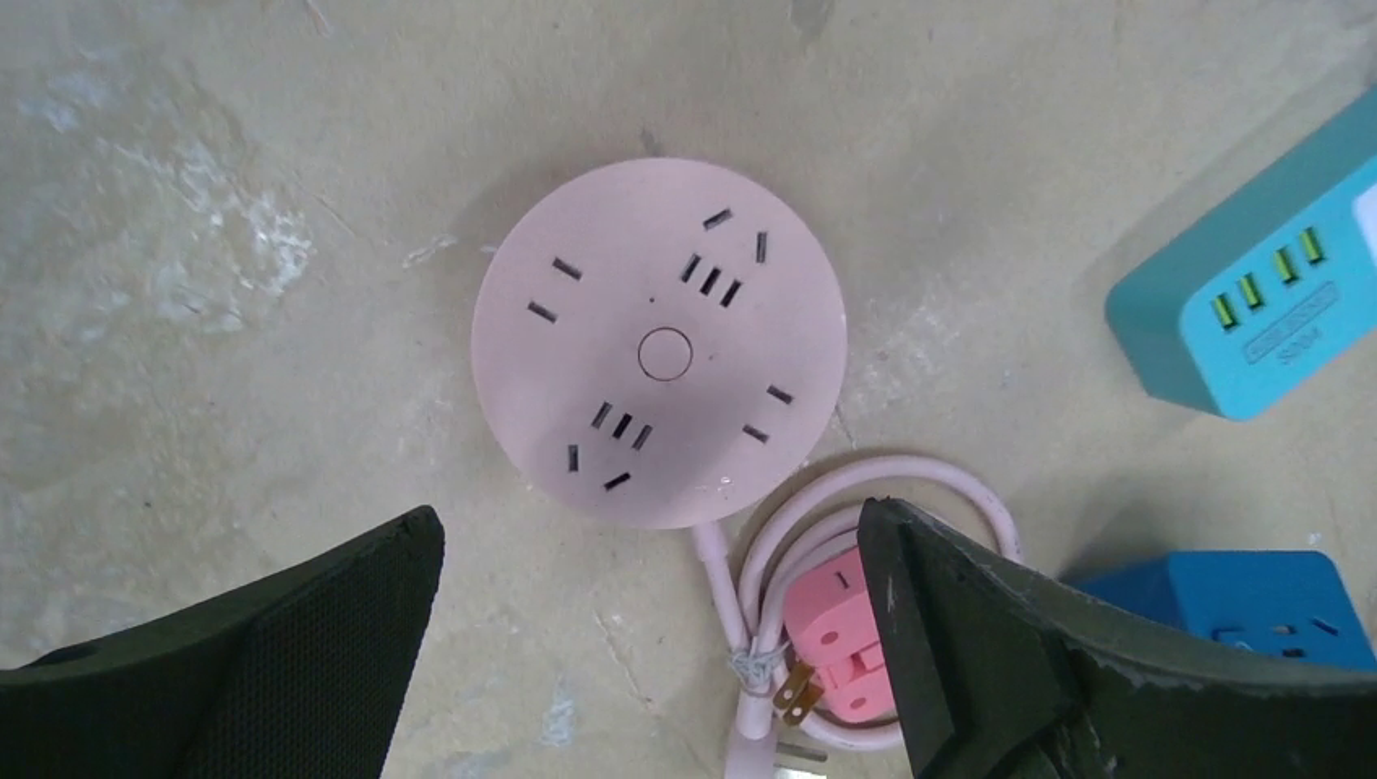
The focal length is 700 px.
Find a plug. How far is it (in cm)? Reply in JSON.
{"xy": [828, 617], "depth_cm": 21.0}
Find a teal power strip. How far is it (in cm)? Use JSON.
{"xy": [1246, 304], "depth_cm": 20.4}
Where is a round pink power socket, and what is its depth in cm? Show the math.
Pixel: (661, 317)
Endpoints: (473, 343), (845, 343)
Span in the image = 845 - 473 = 372 px
Physical span ~ 9.8 cm
Distance from the camera = focal length * physical span / span in the image = 700 * 9.8 / 372 = 18.4 cm
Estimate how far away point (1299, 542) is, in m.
0.268
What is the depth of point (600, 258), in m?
0.177
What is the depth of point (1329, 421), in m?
0.255
